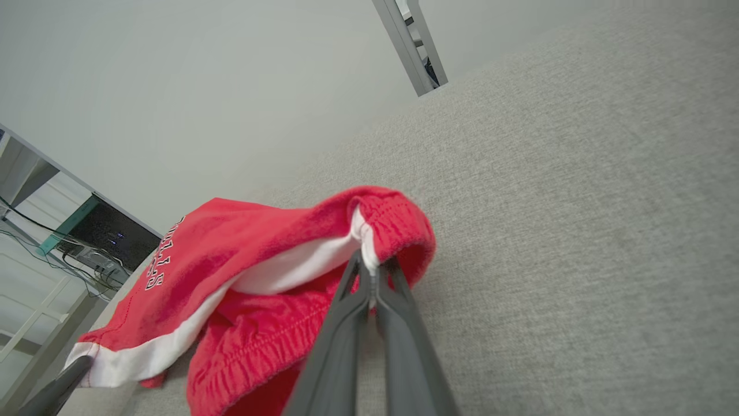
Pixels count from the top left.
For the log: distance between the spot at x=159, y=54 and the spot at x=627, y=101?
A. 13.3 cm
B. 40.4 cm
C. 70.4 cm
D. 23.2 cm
C. 70.4 cm
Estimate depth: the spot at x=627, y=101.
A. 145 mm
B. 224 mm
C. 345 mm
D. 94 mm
A. 145 mm
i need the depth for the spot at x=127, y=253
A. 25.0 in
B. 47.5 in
B. 47.5 in
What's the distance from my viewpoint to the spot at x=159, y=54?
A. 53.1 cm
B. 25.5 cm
A. 53.1 cm
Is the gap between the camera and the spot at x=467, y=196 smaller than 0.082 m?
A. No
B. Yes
A. No
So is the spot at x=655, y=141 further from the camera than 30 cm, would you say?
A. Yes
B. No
B. No
